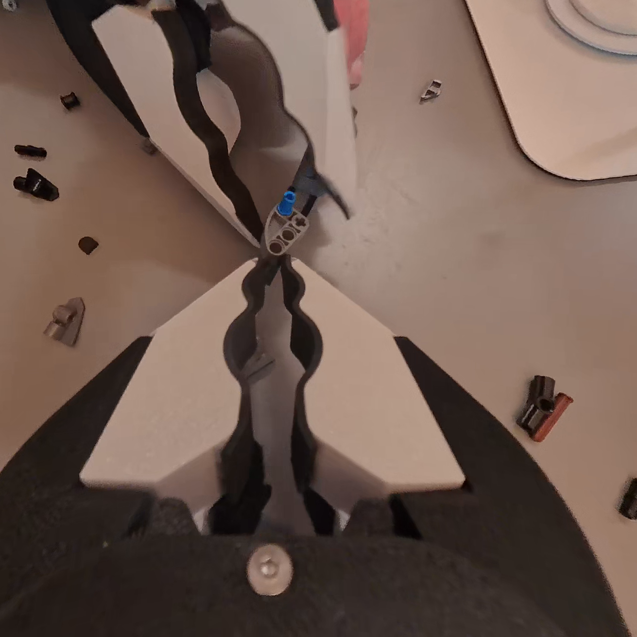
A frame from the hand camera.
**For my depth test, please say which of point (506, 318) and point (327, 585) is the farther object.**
point (506, 318)

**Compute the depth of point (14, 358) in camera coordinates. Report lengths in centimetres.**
roughly 17.0 cm

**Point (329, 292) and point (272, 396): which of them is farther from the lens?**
point (272, 396)

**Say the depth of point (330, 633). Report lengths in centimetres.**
roughly 4.7 cm

